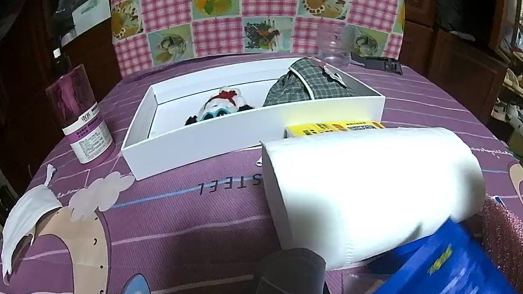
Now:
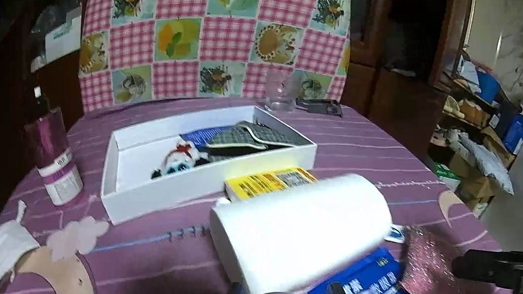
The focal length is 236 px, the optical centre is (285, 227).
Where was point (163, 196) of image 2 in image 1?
[197, 145]
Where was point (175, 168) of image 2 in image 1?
[213, 113]
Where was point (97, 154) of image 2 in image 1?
[133, 111]
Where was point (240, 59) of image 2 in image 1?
[286, 13]
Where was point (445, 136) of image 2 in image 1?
[505, 111]
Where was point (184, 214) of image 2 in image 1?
[220, 165]
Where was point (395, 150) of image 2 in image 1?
[460, 113]
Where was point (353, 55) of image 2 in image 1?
[407, 13]
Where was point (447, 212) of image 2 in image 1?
[518, 187]
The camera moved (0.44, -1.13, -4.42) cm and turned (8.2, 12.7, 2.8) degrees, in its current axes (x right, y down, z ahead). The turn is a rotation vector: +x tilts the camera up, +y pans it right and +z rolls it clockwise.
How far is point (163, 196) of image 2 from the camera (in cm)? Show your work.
Same point in image 1: (197, 145)
Lens distortion: too large to triangulate
Estimated depth ≈ 22.4 cm
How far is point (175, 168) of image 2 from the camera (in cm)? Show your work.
Same point in image 1: (213, 113)
Lens distortion: too large to triangulate
Estimated depth ≈ 22.9 cm
